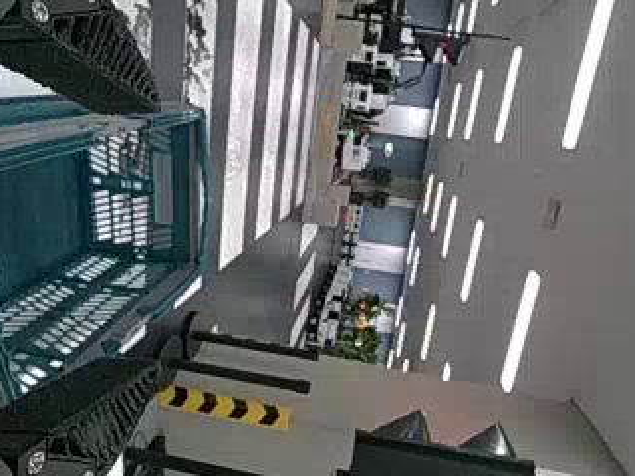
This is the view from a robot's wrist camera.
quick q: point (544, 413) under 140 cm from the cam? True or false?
False.
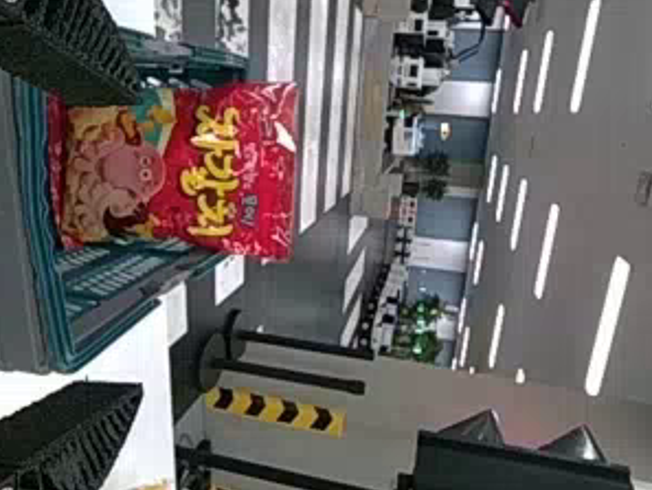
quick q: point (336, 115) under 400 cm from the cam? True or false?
False.
